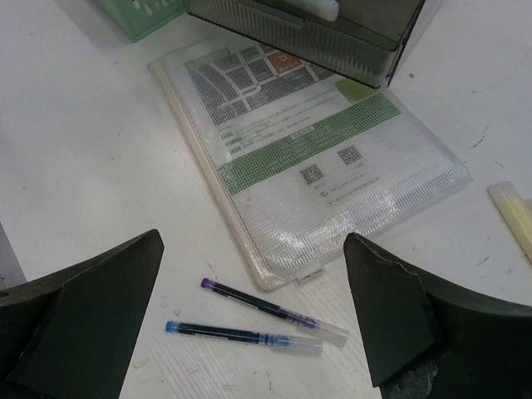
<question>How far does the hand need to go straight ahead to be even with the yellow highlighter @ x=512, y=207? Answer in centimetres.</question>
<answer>about 12.2 cm</answer>
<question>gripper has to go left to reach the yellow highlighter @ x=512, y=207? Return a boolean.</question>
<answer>false</answer>
